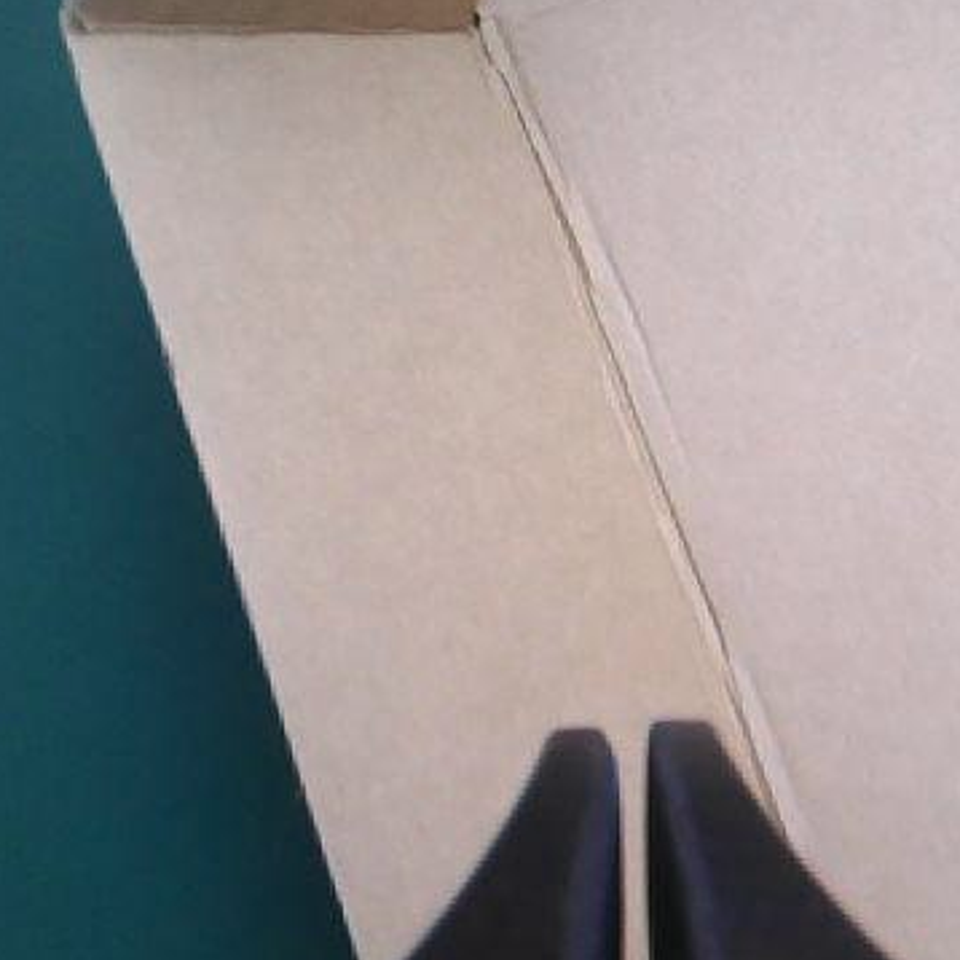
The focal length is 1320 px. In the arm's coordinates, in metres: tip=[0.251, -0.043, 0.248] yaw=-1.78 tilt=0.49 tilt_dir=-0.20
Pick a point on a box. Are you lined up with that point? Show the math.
Box: pixel (899, 339)
Going straight down, the gripper lands at: (632, 715)
Offset right in the picture ≈ 0.064 m
Offset up in the picture ≈ 0.084 m
Picture right, in the arm's axes = (cos(yaw), sin(yaw)) = (cos(-1.78), sin(-1.78)) = (-0.208, -0.978)
Picture up, in the arm's axes = (-sin(yaw), cos(yaw)) = (0.978, -0.208)
Move = offset right * picture right + offset up * picture up = 0.064 * (-0.208, -0.978) + 0.084 * (0.978, -0.208) = (0.069, -0.080) m
New position = tip + move = (0.251, -0.043) + (0.069, -0.080) = (0.320, -0.123) m
Length of the move = sqrt(0.069^2 + (-0.080)^2) = 0.106 m
Lined up (within 0.02 m)? 0.106 >= 0.02, so no
